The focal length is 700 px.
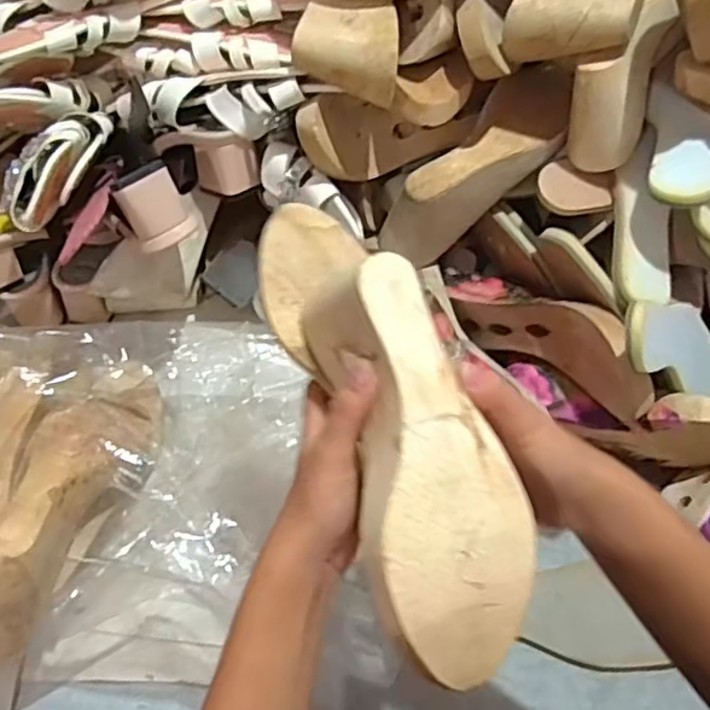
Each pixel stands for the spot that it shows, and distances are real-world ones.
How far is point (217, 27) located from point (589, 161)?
370 millimetres

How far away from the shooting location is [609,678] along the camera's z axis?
22.17 inches

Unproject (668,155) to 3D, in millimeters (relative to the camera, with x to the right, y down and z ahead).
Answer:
(257, -165, 587)

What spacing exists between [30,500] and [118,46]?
0.453 m

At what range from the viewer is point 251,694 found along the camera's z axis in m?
0.343

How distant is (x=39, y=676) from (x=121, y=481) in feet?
0.645

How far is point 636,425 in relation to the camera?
0.597 m

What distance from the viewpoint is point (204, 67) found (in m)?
0.658

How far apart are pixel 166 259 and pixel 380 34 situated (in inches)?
11.32

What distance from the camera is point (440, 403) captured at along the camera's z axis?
0.336m

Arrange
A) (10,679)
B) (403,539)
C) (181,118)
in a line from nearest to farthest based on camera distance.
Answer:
(403,539) → (10,679) → (181,118)

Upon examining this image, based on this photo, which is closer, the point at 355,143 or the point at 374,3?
the point at 374,3

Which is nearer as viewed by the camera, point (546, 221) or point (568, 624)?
point (568, 624)

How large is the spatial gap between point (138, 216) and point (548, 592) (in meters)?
0.461

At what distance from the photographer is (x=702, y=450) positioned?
23.56 inches

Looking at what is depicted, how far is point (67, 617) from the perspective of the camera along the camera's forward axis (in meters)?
0.567

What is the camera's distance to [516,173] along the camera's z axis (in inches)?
25.28

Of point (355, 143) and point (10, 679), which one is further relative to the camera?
point (355, 143)

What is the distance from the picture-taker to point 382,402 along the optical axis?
345 millimetres

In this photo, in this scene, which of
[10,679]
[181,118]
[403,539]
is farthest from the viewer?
[181,118]

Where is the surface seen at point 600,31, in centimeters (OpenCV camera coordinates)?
(18.7, -24.7, 54.1)

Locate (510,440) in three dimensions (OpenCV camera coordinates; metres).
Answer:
(0.077, 0.042, 0.353)

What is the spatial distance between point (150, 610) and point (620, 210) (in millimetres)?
520
